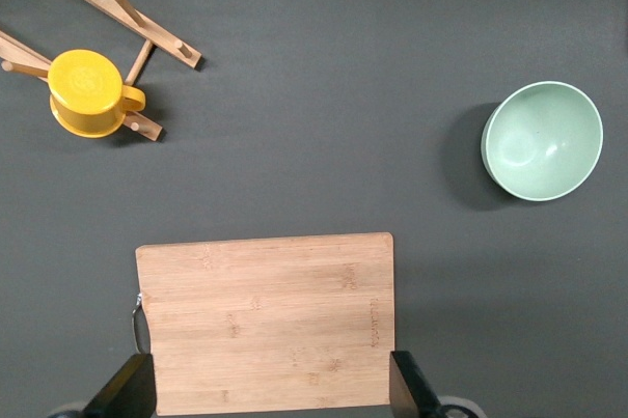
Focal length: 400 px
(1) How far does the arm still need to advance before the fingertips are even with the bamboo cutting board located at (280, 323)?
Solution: 36.2 cm
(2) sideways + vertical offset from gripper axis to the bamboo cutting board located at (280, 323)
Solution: left: 1.5 cm, down: 9.8 cm
